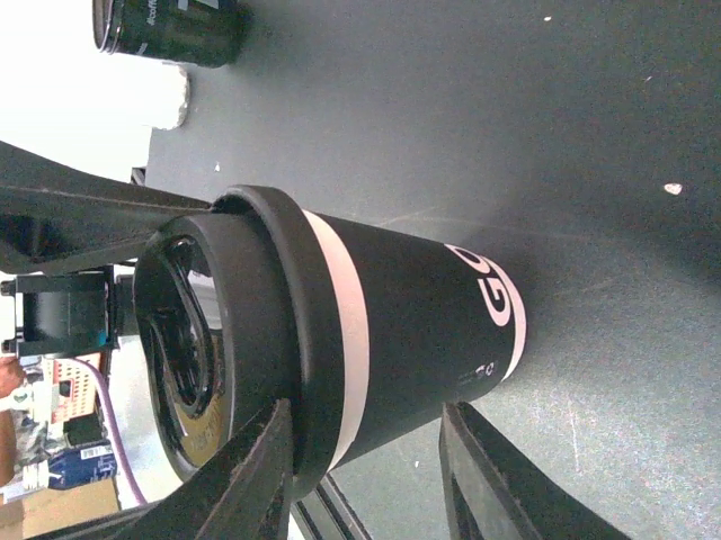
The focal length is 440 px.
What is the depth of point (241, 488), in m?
0.07
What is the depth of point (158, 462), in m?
0.59
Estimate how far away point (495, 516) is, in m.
0.07
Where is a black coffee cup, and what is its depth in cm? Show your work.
Pixel: (201, 33)
Edge pixels: (94, 33), (246, 33)
Apparent size = 246 - 94 = 152 px
Physical size ≈ 11.6 cm
Depth = focal length · physical size / apparent size = 440 · 11.6 / 152 = 33.6 cm
